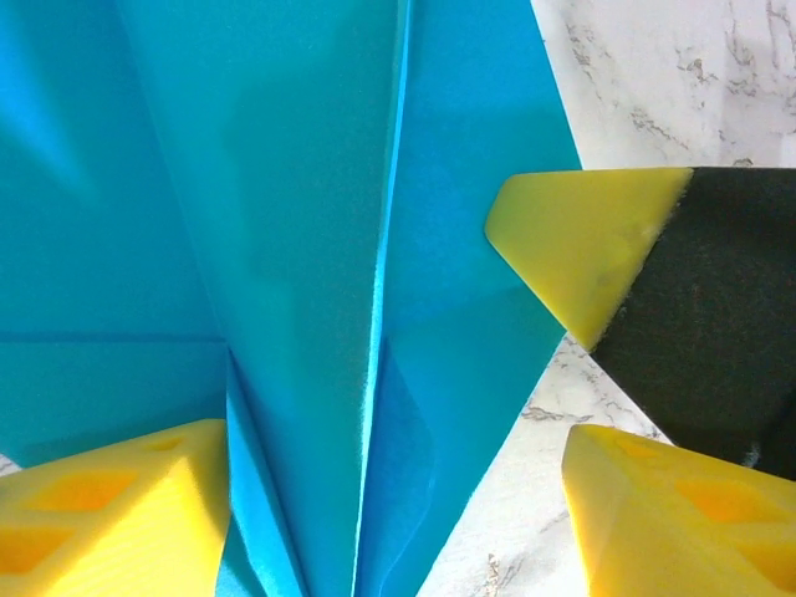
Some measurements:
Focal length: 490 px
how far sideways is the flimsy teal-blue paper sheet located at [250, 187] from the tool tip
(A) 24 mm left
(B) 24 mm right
(A) 24 mm left
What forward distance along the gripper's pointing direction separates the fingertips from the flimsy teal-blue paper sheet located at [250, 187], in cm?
0.7 cm
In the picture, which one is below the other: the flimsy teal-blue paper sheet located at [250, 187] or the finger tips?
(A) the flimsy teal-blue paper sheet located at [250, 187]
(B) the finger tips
(B) the finger tips
